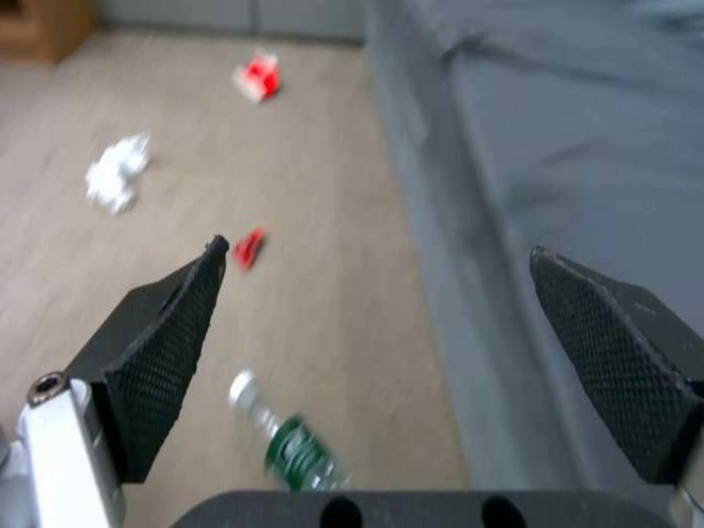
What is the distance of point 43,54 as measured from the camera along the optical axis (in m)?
0.992

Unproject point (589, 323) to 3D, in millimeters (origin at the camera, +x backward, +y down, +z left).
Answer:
(-94, 12, -62)

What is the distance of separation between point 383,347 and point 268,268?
0.222 meters

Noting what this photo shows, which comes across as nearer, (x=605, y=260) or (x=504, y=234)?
(x=605, y=260)

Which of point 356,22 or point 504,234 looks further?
point 356,22

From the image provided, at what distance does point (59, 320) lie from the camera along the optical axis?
1.686ft

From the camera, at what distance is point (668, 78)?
0.392 m

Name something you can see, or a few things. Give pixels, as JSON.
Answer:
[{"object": "clear bottle", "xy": [293, 439]}]

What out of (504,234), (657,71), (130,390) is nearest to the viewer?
(130,390)

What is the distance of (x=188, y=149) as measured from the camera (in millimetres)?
810

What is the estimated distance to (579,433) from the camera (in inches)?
7.31

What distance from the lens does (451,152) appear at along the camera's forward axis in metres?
0.367

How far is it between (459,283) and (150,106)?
892 millimetres

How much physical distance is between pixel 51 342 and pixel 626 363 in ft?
2.085

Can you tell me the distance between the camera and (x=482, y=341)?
33.3 cm

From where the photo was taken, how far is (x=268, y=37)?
1.286m

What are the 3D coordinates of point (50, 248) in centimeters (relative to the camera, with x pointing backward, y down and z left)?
(-59.6, -1.9, 50.8)

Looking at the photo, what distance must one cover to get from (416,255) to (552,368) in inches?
16.74
